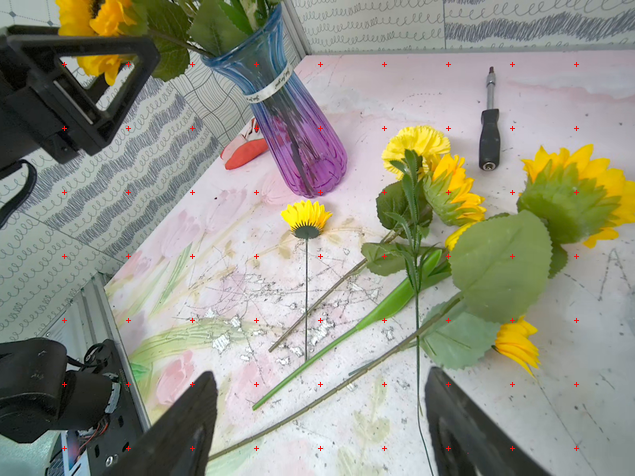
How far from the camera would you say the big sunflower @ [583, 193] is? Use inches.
8.2

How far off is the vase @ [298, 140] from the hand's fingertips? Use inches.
11.8

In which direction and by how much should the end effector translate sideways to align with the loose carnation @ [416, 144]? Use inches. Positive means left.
-4.5

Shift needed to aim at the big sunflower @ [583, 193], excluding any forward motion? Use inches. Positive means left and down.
[-8.1, -0.8]

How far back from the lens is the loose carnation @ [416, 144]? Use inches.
12.2

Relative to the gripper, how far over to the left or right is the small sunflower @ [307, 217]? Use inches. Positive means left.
0.6

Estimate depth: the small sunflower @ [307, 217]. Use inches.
14.0

